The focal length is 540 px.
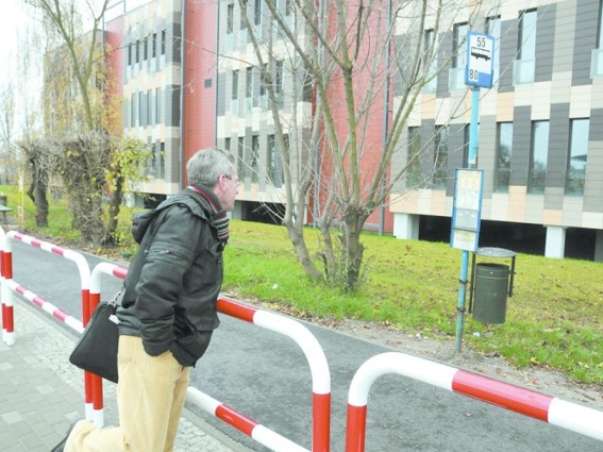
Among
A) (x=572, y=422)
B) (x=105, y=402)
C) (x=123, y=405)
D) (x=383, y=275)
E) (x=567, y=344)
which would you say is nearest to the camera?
(x=572, y=422)

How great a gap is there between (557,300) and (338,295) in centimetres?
420

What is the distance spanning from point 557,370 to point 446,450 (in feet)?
8.11

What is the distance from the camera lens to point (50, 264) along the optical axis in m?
10.7

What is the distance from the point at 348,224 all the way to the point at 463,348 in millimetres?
2588

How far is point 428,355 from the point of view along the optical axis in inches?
237

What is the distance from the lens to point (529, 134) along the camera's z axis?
17.9 meters

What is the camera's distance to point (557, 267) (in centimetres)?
1350

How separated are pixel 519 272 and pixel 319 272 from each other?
578cm

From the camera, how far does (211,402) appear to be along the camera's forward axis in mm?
2867

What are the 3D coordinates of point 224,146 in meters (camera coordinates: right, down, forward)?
(-4.24, -4.42, 29.91)

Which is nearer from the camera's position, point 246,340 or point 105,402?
point 105,402

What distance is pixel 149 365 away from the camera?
2488 mm

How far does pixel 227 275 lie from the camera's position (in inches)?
386

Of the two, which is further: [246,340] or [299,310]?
[299,310]

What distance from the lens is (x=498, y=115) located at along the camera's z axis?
1855 cm

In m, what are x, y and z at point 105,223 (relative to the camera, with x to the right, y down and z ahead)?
(-4.89, -0.05, 13.56)

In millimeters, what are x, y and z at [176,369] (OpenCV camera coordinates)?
(-594, 680, 2561)

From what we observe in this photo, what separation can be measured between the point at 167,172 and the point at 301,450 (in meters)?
32.1

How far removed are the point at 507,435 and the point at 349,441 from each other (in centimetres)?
256

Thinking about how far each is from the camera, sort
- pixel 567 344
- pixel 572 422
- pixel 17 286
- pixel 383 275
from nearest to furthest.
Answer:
pixel 572 422
pixel 17 286
pixel 567 344
pixel 383 275

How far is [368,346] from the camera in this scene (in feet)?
20.2

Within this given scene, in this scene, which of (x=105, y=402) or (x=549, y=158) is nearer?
(x=105, y=402)
